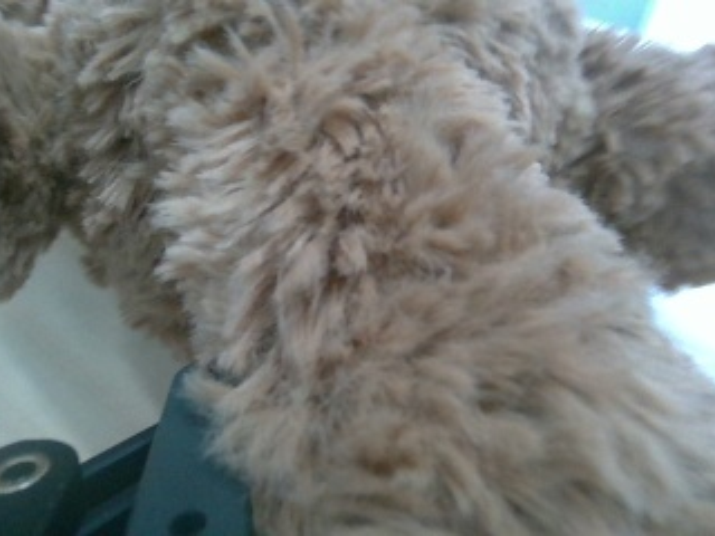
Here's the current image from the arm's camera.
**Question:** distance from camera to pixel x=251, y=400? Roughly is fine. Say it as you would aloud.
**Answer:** Six centimetres

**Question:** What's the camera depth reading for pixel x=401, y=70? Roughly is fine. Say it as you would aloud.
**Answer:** Seven centimetres

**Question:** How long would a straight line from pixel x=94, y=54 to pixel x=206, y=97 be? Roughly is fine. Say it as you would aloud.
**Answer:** Two centimetres

